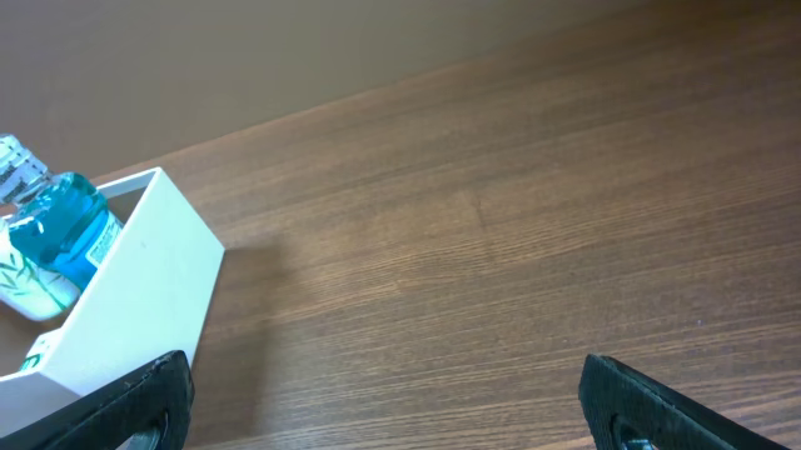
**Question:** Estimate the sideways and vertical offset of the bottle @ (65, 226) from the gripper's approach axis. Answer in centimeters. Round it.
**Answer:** Aligning the claw with the bottle @ (65, 226) in the gripper frame takes 22 centimeters to the left and 4 centimeters down.

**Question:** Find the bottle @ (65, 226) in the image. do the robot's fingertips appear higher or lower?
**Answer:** In the image, the robot's fingertips appear lower than the bottle @ (65, 226).

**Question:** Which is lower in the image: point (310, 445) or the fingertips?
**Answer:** Point (310, 445) is lower in the image.

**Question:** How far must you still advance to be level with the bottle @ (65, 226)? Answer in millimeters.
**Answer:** Approx. 168 millimeters.

